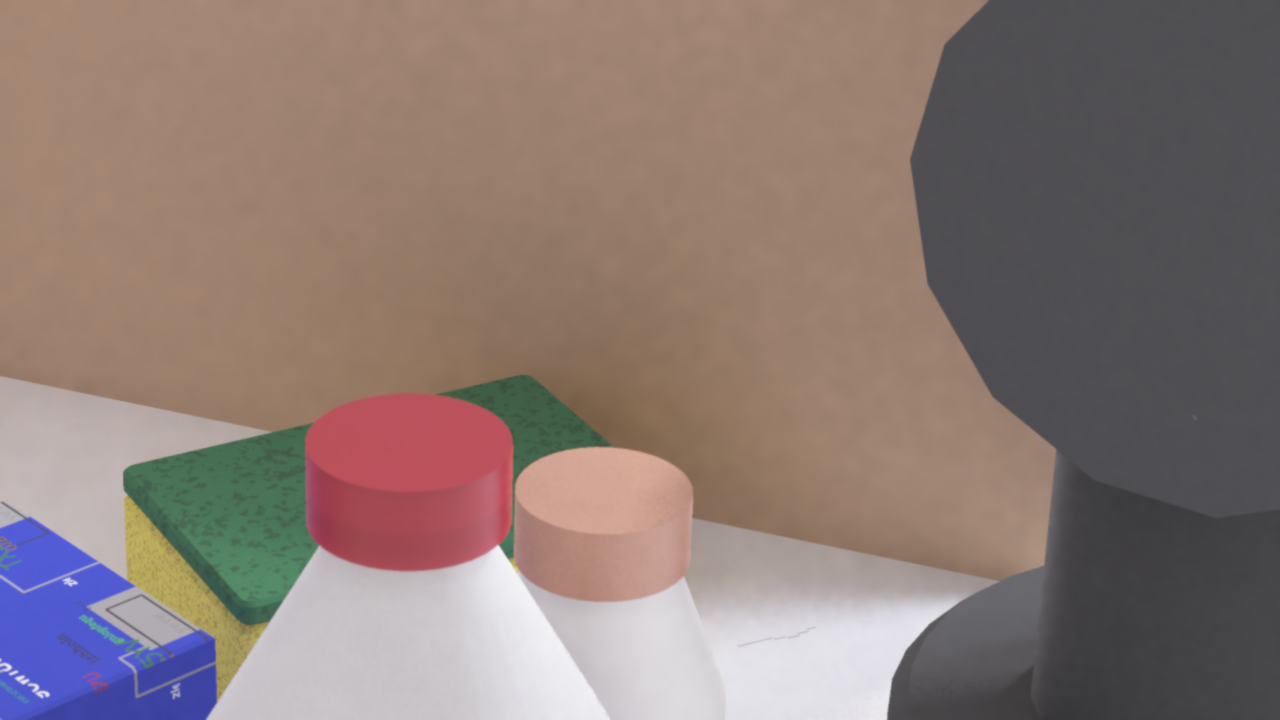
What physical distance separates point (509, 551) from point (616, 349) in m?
0.09

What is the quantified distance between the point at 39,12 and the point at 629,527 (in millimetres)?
327

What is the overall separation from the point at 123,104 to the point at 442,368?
0.10 metres

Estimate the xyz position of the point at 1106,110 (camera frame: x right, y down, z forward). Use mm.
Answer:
(81, -43, 569)

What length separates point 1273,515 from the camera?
1.986 ft

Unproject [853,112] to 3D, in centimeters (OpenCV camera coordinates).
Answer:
(4.9, -5.6, 74.7)

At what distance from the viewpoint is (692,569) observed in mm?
786

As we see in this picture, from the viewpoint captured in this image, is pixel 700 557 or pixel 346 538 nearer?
pixel 346 538

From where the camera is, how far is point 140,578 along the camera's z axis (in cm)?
75.1

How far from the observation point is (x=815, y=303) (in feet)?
2.53

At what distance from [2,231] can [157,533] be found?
0.14m

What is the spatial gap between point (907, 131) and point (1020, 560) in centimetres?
11.0

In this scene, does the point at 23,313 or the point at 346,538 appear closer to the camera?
the point at 346,538

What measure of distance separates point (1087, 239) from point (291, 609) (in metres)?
0.17

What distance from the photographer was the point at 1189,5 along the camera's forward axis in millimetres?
553

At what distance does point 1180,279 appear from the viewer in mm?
574

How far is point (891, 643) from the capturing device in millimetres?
759

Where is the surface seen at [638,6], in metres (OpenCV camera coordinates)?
(0.000, -0.081, 0.754)

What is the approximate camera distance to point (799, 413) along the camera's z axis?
0.79 m

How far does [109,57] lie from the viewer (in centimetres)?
80.9

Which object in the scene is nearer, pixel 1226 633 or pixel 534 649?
pixel 534 649

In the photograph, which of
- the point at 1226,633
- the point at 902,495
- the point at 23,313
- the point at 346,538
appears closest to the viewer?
the point at 346,538

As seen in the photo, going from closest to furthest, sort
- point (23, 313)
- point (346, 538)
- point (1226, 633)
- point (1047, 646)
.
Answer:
point (346, 538) → point (1226, 633) → point (1047, 646) → point (23, 313)
